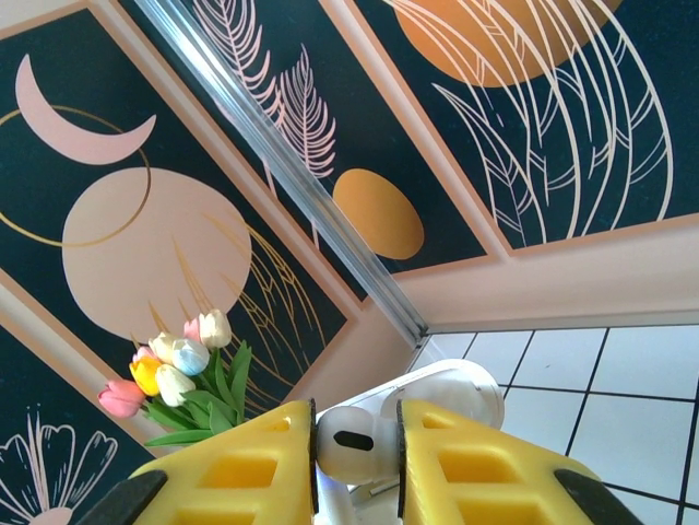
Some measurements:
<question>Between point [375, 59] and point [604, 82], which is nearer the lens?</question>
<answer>Point [604, 82]</answer>
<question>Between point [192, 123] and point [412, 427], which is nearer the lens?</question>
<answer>Point [412, 427]</answer>
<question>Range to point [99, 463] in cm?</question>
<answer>About 52.8 cm</answer>
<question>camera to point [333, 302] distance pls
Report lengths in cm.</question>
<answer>About 76.1 cm</answer>
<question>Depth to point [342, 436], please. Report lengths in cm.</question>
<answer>About 8.7 cm</answer>
